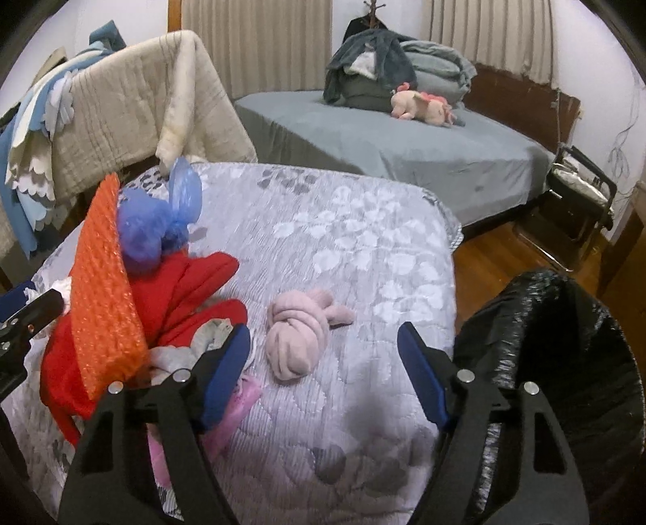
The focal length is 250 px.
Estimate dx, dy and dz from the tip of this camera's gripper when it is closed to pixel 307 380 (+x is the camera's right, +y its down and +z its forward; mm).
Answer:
(-12, 36, 14)

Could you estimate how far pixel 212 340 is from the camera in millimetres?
129

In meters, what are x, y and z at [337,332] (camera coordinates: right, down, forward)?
(0.009, 0.047, 0.168)

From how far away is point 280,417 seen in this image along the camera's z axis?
0.407ft

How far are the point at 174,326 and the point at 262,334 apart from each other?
0.063 m

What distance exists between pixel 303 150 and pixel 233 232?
0.600m

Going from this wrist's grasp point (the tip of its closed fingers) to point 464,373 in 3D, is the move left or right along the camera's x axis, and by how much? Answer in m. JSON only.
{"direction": "right", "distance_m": 0.049}

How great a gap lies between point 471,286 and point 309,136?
0.816 m

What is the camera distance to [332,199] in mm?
293

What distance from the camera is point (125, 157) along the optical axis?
1.183 feet

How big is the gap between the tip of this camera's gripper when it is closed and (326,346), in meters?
0.035

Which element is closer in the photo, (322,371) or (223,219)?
(322,371)

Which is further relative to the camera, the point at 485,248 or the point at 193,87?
the point at 485,248

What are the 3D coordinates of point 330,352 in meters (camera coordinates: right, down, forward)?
(0.004, 0.058, 0.156)

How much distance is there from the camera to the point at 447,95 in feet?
3.076

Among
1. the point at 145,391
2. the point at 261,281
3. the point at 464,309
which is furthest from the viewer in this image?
the point at 464,309

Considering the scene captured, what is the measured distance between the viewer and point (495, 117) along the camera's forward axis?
1.548 m

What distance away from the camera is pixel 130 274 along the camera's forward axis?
11.5 centimetres

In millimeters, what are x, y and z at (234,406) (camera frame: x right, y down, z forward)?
(-51, 81, 118)

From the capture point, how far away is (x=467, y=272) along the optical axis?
0.906m

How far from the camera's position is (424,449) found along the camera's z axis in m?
0.103

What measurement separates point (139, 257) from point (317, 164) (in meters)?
0.650

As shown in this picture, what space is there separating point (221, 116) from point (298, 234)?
0.415 meters

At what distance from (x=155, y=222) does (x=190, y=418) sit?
112 mm

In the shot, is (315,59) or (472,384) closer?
(472,384)

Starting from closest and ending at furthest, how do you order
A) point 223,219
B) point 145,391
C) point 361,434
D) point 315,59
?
point 145,391
point 361,434
point 223,219
point 315,59

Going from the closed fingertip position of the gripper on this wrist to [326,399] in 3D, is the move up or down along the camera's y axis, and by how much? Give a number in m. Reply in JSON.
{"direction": "down", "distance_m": 0.044}
